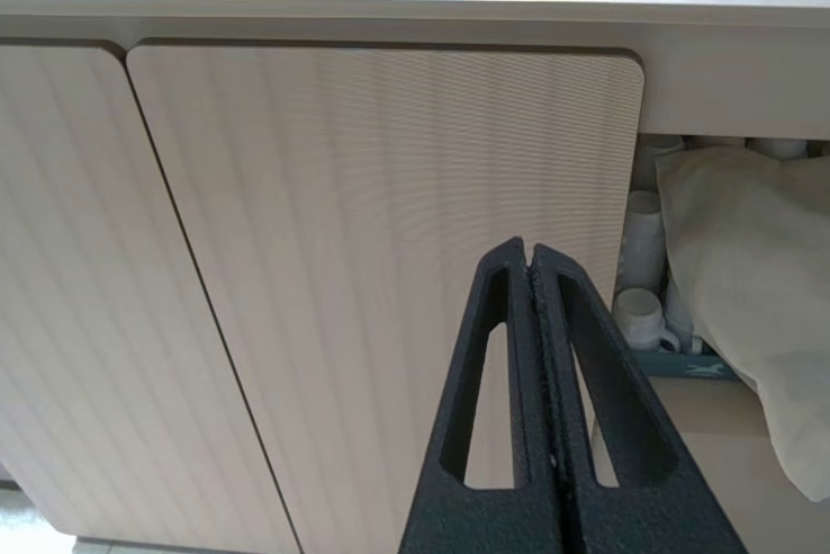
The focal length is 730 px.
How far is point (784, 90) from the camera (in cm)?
55.1
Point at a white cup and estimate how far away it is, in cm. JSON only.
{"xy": [637, 304], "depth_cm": 87.7}
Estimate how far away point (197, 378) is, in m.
0.85
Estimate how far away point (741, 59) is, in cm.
53.6
